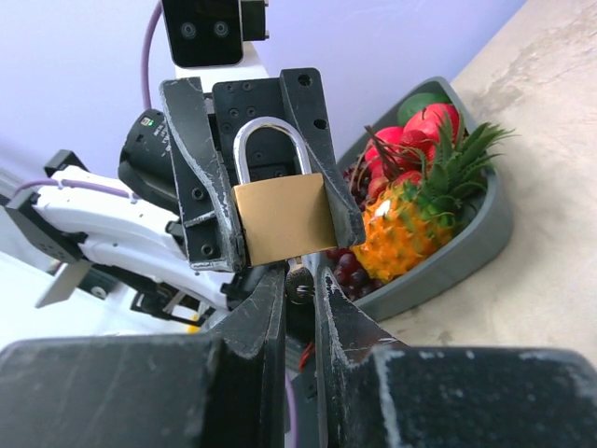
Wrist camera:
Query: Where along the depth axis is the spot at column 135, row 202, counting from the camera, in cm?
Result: 37.0 cm.
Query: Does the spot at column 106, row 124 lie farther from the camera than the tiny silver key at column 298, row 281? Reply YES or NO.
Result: YES.
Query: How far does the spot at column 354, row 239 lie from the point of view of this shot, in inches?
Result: 5.2 in.
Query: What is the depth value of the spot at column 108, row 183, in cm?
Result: 38.5 cm.
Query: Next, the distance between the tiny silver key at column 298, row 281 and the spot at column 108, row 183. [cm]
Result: 32.9 cm.
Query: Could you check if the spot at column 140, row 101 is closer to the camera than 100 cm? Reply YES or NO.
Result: YES.
